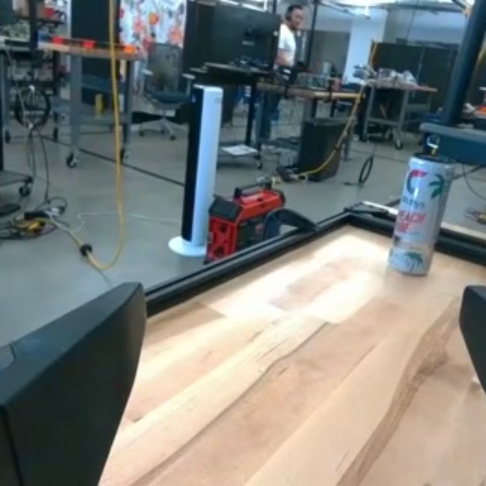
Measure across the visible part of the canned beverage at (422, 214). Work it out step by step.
Actual size: about 5.6 cm
Edges: (400, 209), (442, 220)
Size in the image = sqrt((442 - 400)^2 + (220 - 209)^2) = 43 px
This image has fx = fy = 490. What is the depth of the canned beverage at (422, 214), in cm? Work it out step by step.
Distance = focal length * actual size / size in the image = 490 * 5.6 / 43 = 63.8 cm
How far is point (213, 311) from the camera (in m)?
0.484
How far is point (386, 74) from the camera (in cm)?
501.5
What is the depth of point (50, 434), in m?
0.067
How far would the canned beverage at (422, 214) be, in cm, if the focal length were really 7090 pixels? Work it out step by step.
Distance = focal length * actual size / size in the image = 7090 * 5.6 / 43 = 923.3 cm
